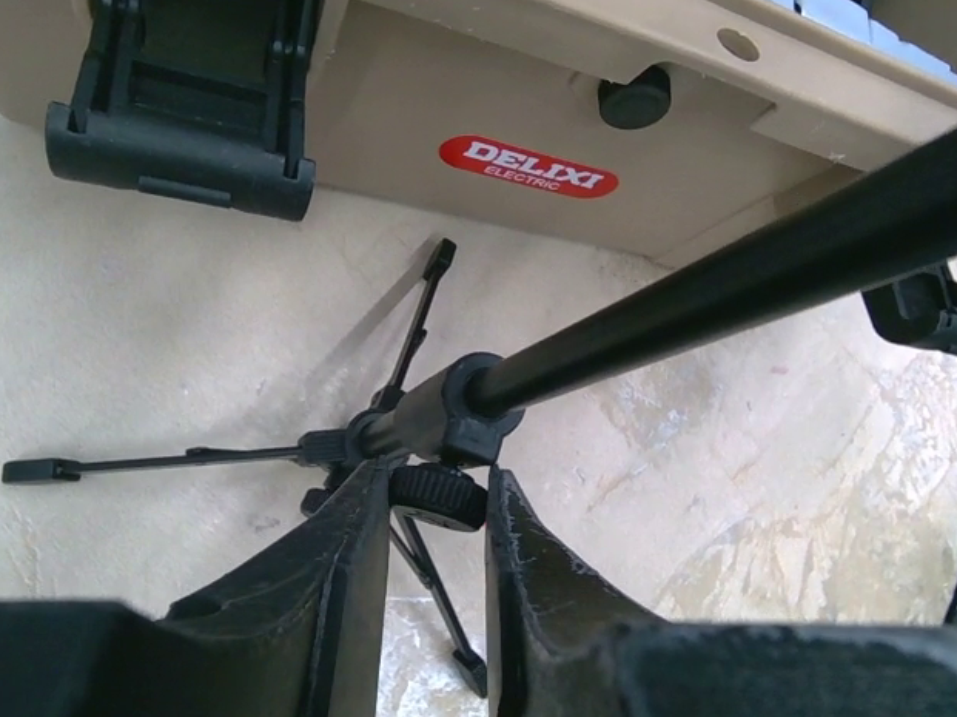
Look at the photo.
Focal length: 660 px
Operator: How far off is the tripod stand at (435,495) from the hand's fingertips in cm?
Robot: 1.5 cm
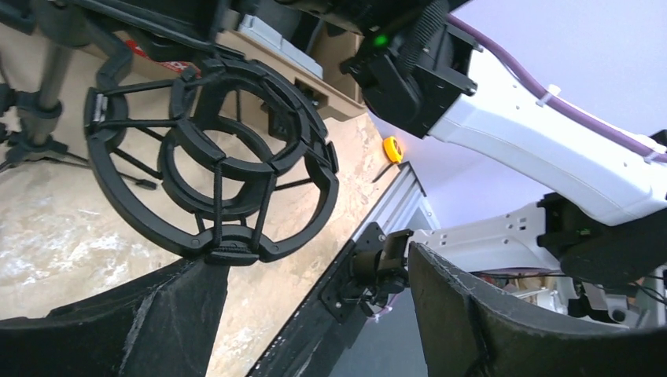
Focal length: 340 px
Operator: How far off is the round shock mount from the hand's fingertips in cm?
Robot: 4.5 cm
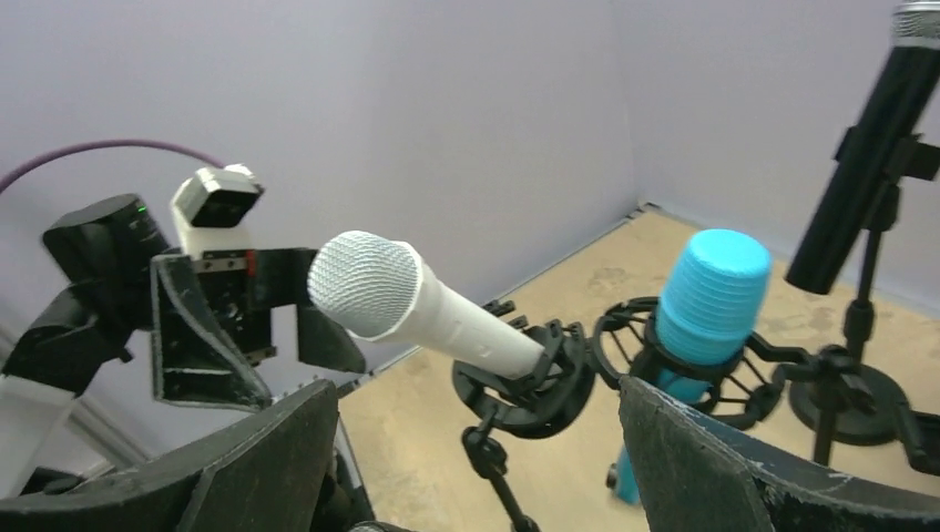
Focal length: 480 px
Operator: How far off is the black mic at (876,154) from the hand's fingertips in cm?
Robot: 36.8 cm
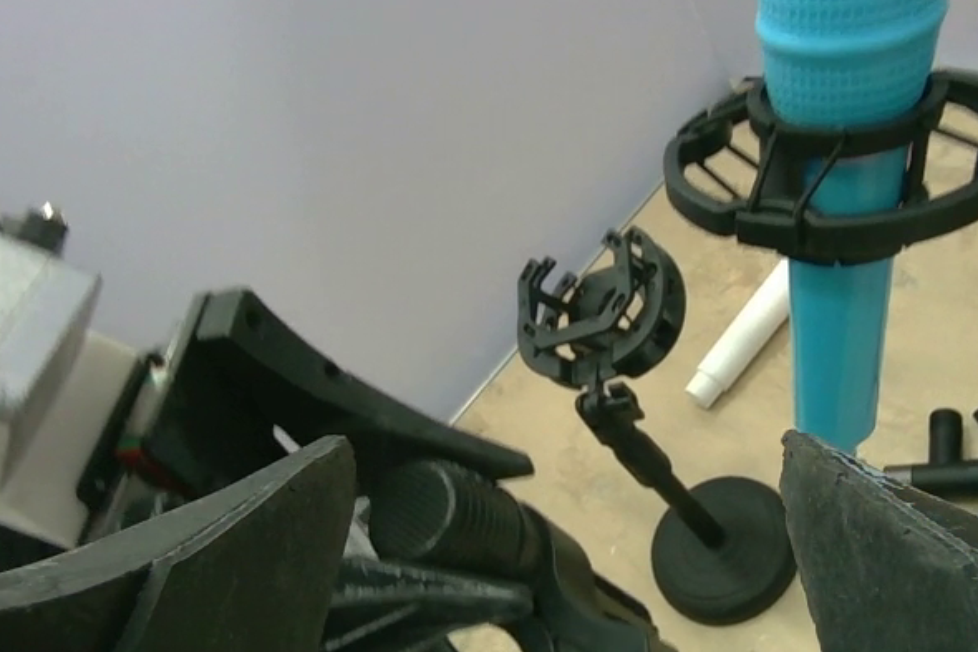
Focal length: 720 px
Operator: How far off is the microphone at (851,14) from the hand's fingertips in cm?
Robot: 12.8 cm
